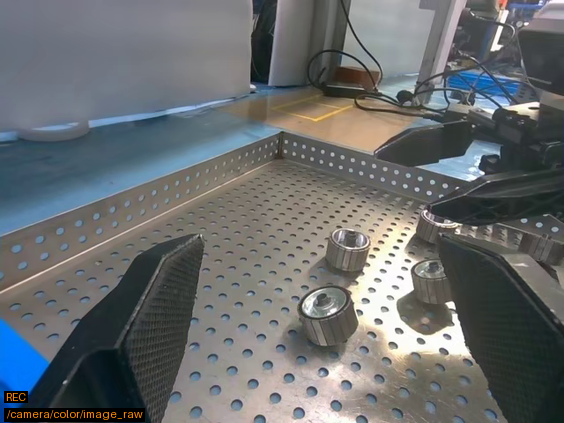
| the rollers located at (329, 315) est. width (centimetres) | 3.4 |
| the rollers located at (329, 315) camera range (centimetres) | 20.9 |
